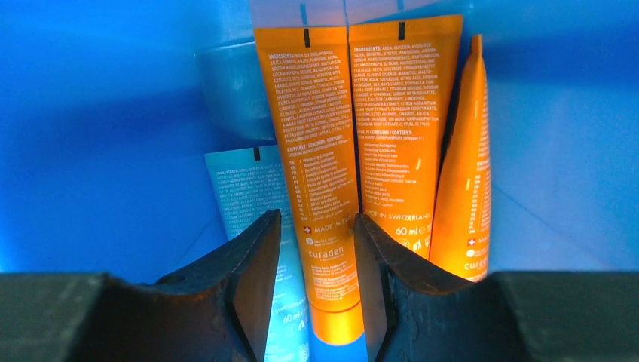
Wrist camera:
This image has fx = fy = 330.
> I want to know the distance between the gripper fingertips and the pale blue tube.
It's 3.9 cm.
